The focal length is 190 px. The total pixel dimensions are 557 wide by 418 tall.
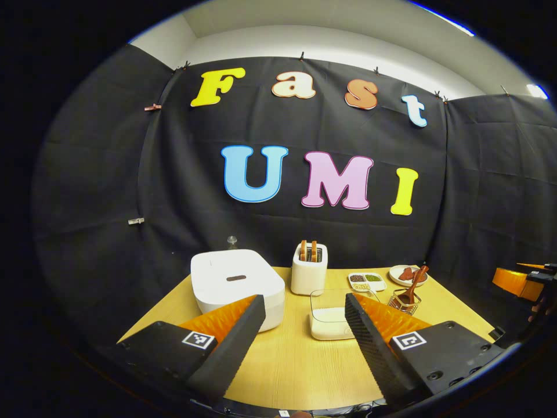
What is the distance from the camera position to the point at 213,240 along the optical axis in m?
0.90

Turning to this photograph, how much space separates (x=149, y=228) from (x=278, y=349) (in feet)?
3.06

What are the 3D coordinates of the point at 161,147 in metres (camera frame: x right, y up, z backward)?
(-0.676, 0.387, -0.840)

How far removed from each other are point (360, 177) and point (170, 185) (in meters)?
0.98

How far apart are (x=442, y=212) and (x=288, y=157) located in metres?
0.86

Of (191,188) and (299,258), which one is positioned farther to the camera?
(191,188)

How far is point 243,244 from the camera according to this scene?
90.9 cm

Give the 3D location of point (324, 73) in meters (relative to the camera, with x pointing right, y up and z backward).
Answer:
(0.219, 0.878, -0.758)

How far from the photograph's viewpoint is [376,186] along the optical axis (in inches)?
31.30

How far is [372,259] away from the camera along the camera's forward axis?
0.83 metres

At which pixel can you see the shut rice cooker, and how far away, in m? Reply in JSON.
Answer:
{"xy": [237, 285], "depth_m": 0.388}

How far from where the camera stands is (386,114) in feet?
2.38

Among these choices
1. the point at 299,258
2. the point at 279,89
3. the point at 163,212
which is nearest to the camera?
the point at 299,258

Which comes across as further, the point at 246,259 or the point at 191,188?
the point at 191,188

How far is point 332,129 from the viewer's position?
79.7 centimetres

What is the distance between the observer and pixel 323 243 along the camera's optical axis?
0.88 m

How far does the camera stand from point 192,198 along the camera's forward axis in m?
0.86

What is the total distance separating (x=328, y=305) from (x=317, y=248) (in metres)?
0.25
